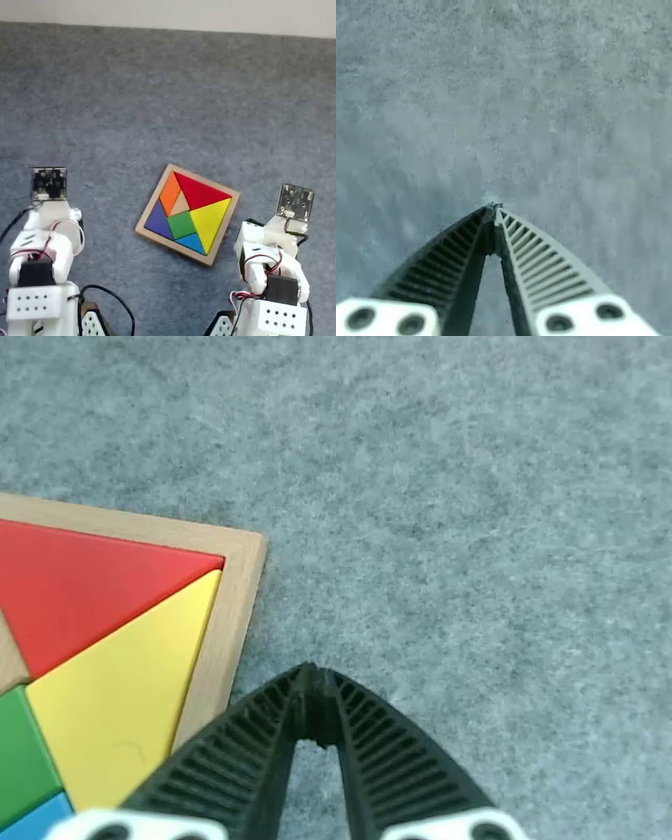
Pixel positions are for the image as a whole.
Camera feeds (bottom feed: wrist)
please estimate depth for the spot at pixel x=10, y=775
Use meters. About 0.134 m.
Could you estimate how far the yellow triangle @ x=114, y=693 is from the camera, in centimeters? Somewhere near 13.8 cm.
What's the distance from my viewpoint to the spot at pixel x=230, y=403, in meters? Roughly 0.176 m from the viewpoint.
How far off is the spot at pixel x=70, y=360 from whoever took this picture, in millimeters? That's 188 mm.
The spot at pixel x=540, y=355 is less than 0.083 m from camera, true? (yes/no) no
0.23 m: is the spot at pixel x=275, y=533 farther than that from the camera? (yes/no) no
